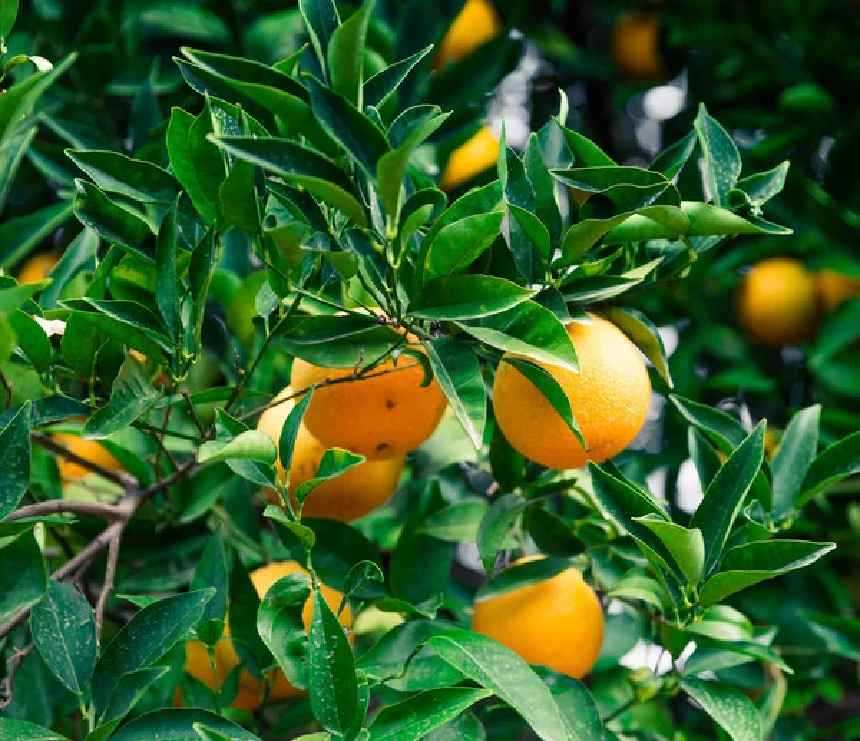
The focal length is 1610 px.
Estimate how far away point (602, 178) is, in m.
0.742
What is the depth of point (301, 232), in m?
0.721
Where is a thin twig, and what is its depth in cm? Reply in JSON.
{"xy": [108, 579], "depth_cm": 79.2}
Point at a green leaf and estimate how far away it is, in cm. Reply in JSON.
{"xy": [728, 495], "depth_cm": 77.1}
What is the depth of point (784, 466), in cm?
86.7
